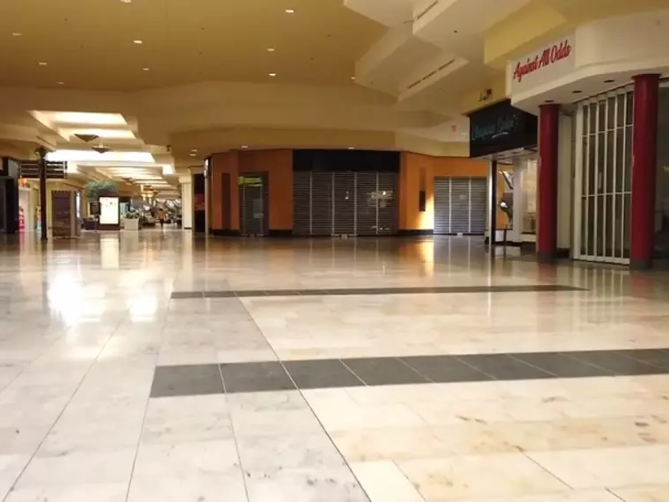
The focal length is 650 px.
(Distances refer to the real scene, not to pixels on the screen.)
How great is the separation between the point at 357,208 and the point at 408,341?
27.1 m

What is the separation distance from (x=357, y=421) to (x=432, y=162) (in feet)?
103

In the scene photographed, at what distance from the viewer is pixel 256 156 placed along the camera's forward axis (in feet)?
103

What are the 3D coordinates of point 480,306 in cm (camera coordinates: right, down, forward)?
(159, 60, 715)

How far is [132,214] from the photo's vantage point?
175ft

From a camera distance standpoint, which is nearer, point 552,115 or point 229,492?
point 229,492

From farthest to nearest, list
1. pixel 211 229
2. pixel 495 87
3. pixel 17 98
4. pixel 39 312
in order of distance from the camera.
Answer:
pixel 211 229 → pixel 17 98 → pixel 495 87 → pixel 39 312

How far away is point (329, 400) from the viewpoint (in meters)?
3.49

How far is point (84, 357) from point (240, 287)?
4598 mm

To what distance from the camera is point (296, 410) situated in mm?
3300

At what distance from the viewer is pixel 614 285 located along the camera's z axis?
9421mm

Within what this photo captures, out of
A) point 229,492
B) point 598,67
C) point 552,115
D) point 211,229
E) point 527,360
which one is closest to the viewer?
point 229,492

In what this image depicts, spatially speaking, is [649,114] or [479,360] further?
[649,114]

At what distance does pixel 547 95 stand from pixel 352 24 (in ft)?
16.5

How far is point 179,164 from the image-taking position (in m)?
41.9

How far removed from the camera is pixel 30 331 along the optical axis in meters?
5.47

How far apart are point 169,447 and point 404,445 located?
1008 millimetres

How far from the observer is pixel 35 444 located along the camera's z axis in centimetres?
275

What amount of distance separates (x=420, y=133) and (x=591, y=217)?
50.7 feet

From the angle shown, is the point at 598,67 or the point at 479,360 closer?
the point at 479,360

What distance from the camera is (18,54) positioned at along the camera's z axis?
1856 centimetres

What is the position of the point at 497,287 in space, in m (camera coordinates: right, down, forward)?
(2.23, 0.51, 9.01)

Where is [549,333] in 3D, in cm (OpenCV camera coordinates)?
(179, 69, 548)
